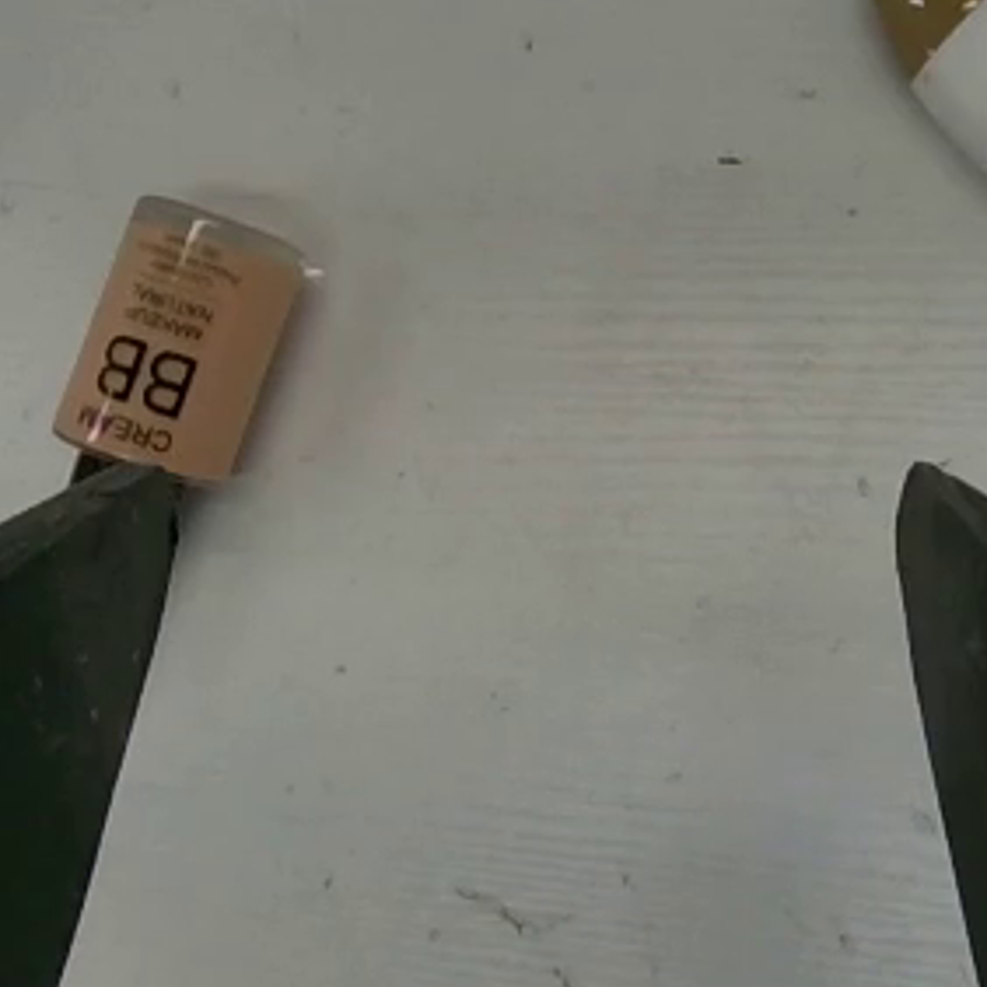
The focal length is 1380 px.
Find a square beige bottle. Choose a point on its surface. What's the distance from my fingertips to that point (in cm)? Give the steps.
Where the fingertips would meet: pixel (531, 506), depth ~ 14.9 cm
Square beige bottle: pixel (204, 288), depth ~ 26.9 cm
Forward = object depth - fingertip depth = 26.9 - 14.9 = 12.0 cm
Right of the fingertips ~ -6.9 cm
Down from the fingertips ~ -2.9 cm
Distance = sqrt(forward**2 + right**2 + down**2) = sqrt(12.0**2 + (-6.9)**2 + (-2.9)**2) = 14.1 cm
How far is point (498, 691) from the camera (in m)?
0.283
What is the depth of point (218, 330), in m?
0.270
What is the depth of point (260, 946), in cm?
28.3
